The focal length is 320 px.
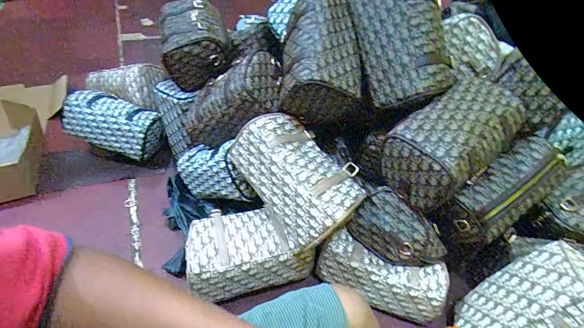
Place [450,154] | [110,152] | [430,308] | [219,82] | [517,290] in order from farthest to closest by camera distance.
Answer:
[110,152] → [219,82] → [430,308] → [517,290] → [450,154]

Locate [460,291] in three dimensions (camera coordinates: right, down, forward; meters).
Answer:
(0.327, 0.247, 0.620)

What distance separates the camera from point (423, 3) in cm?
50.1

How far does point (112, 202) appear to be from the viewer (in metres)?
0.80

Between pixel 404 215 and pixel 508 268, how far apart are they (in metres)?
0.18

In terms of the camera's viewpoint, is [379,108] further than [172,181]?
No

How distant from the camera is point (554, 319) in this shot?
0.44 m

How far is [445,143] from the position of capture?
445 millimetres

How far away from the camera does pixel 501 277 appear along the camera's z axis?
531mm

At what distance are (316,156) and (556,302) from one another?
40.2 cm

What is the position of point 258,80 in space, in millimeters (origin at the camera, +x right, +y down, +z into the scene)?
(-64, -159, 608)

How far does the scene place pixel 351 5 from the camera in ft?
1.93

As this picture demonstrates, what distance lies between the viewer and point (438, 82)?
51.2cm

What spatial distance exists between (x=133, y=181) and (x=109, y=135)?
0.14 m

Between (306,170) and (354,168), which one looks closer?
(306,170)

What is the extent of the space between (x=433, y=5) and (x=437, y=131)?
20.7 centimetres

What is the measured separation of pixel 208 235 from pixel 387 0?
0.50 m

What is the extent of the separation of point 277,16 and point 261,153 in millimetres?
380

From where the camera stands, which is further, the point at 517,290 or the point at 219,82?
the point at 219,82

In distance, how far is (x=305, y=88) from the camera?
528 mm

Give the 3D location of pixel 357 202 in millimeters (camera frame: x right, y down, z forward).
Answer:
(107, 63, 525)

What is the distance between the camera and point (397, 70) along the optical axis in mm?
526

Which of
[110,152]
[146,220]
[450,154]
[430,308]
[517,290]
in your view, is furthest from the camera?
[110,152]
